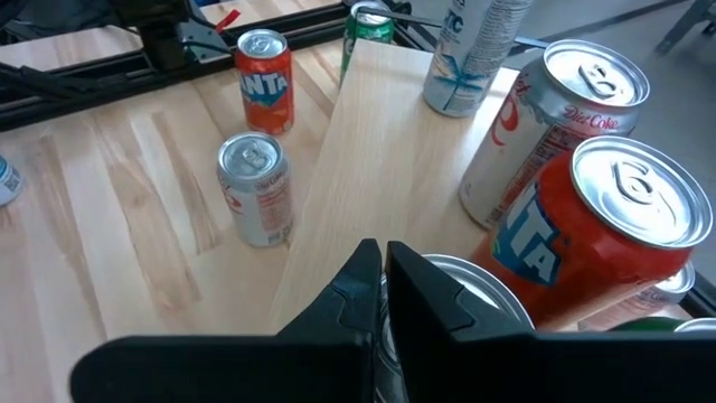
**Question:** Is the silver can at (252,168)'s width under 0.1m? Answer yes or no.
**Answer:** yes

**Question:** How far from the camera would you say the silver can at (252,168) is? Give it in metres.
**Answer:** ~0.311m

